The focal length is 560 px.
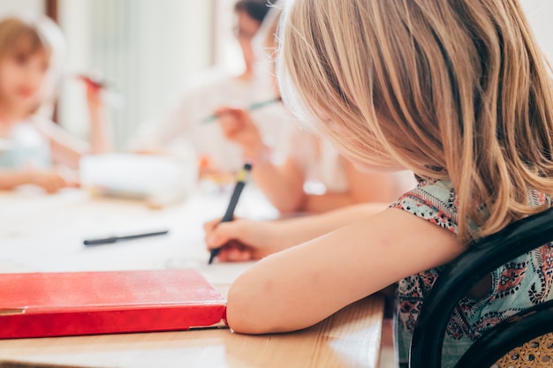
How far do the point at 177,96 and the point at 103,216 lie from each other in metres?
1.26

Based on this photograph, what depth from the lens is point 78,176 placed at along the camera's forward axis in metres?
1.48

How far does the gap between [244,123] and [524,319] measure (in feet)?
2.69

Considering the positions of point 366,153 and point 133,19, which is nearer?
point 366,153

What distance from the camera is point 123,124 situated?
2.88 m

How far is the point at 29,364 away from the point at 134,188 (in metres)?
0.82

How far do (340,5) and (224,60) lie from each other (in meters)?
2.34

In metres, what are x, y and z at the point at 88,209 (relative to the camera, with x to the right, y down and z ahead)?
(-0.37, 0.05, 1.10)

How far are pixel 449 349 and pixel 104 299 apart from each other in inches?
13.3

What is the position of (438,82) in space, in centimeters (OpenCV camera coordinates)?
(14, -9, 48)

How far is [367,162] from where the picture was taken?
1.90ft

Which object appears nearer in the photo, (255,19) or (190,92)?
(255,19)

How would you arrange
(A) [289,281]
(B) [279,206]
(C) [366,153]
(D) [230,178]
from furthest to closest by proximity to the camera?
1. (D) [230,178]
2. (B) [279,206]
3. (C) [366,153]
4. (A) [289,281]

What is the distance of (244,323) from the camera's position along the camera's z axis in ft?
1.59

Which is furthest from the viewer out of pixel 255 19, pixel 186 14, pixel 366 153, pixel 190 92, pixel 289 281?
pixel 186 14

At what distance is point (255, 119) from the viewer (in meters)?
2.06

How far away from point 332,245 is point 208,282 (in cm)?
15

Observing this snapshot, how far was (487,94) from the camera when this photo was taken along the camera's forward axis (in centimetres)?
48

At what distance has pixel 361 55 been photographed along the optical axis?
1.69ft

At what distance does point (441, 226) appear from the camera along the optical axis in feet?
1.54

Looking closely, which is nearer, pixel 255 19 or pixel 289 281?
pixel 289 281

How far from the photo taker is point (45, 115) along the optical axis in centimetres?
242

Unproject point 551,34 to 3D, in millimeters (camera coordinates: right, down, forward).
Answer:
(410, -222, 839)
